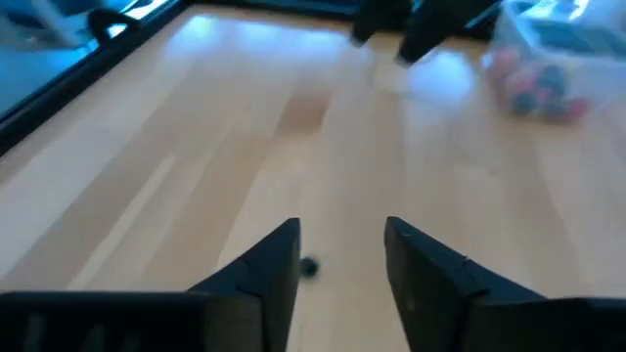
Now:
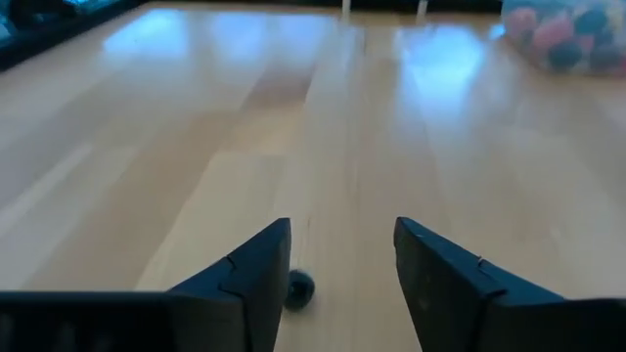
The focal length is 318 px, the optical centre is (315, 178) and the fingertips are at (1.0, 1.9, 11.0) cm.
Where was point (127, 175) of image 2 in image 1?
[201, 184]
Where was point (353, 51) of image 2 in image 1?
[361, 76]
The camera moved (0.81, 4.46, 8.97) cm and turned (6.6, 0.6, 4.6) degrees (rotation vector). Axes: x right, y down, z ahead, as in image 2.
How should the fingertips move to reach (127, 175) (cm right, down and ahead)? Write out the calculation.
Same point in image 1: (201, 184)
Lens distortion: small
Corrected for the turn = (201, 184) rotated by (-6.6, -0.6, -4.6) degrees = (198, 230)
Shift in x = 198 − 127 = 71 px
Pixels from centre = 198 − 315 = -117 px
Depth = (focal length × move right − pixels from centre × move ahead) ÷ shift = (318 × 0.81 − (-117) × 8.97) ÷ 71 = (257.58 − (-1049.49)) ÷ 71 = 1307.07 ÷ 71 = 18.4 cm
Right of the camera ≈ -11.0 cm
Down from the camera ≈ -0.2 cm
Offset = (right, down, depth) − fingertips = (-11.0, -0.2, 18.4) − (1.0, 1.9, 11.0) = (-12.0, -2.1, 7.4) cm
Would the fingertips close on that exact spot? no
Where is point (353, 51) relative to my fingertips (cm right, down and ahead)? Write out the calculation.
Same point in image 1: (361, 76)
Lens distortion: small
Corrected for the turn = (361, 76) rotated by (-6.6, -0.6, -4.6) degrees = (350, 112)
Shift in y = 112 − 51 = 61 px
Pixels from centre = 112 − 178 = -66 px
Depth = (focal length × move down − pixels from centre × move ahead) ÷ shift = (318 × 4.46 − (-66) × 8.97) ÷ 61 = (1418.28 − (-592.02)) ÷ 61 = 2010.3 ÷ 61 = 33.0 cm
Right of the camera = (x − centre x) × depth ÷ focal length = (353 − 315) × 33.0 ÷ 318 = 3.9 cm
Down from the camera = (y − centre y) × depth ÷ focal length = (51 − 178) × 33.0 ÷ 318 = -13.2 cm
Offset = (right, down, depth) − fingertips = (3.9, -13.2, 33.0) − (1.0, 1.9, 11.0) = (2.9, -15.1, 22.0) cm
Would the fingertips close on that exact spot? no
